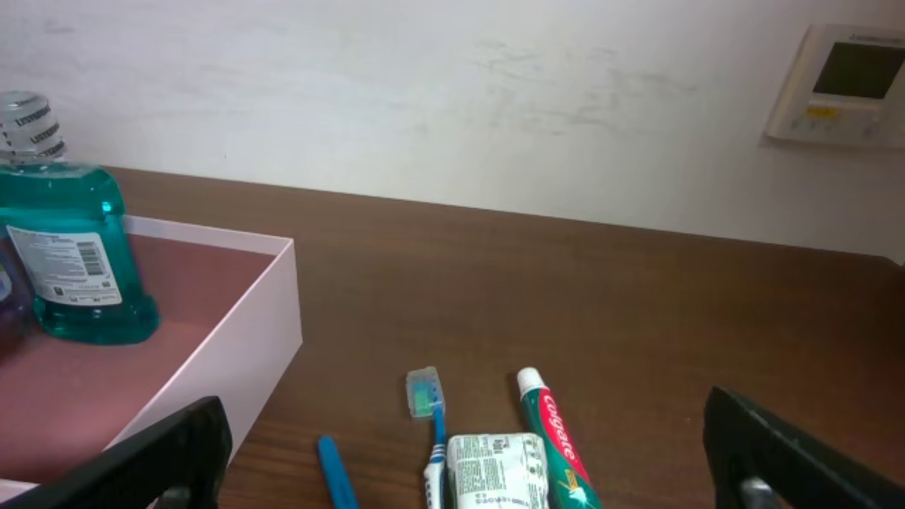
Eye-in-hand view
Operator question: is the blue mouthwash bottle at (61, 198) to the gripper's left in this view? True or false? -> true
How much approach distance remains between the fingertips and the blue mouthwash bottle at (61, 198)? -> 19.1 centimeters
